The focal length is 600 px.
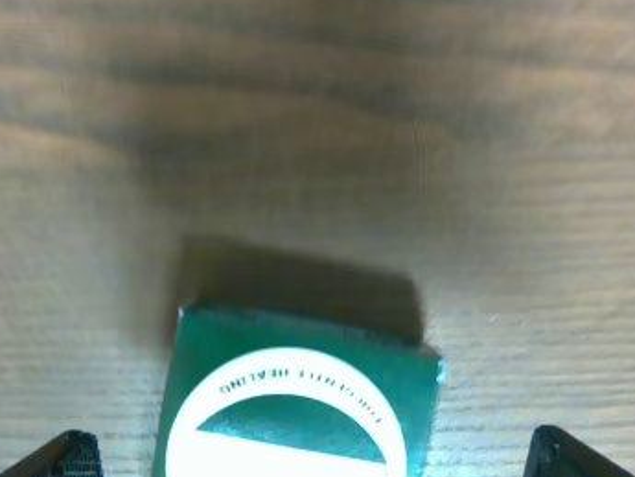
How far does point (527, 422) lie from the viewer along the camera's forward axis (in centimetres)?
16.8

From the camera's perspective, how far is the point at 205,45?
159 mm

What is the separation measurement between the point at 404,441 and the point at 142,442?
0.239 feet

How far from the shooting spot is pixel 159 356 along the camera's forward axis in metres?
0.161

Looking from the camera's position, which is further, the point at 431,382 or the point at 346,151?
the point at 346,151

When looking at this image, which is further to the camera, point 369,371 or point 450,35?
point 450,35

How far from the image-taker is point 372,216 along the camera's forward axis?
16.3 cm

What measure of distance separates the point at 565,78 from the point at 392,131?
0.163ft

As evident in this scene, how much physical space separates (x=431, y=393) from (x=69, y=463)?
8.2 cm

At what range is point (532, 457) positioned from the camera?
0.091 meters

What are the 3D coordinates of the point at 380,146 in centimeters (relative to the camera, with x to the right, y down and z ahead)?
(1.7, -2.5, 16.3)

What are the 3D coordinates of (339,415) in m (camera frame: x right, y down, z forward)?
(0.005, 0.041, 0.138)

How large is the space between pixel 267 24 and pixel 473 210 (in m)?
0.075

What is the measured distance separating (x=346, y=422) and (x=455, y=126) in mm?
83

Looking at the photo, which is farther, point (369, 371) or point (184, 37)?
point (184, 37)

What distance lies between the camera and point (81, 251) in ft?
0.524

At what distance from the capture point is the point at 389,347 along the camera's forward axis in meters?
0.140

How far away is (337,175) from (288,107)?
0.89 inches

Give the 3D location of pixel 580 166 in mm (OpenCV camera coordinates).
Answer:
(72, -20, 166)

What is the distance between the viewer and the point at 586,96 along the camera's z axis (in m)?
0.166

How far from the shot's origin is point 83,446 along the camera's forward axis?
3.76 inches
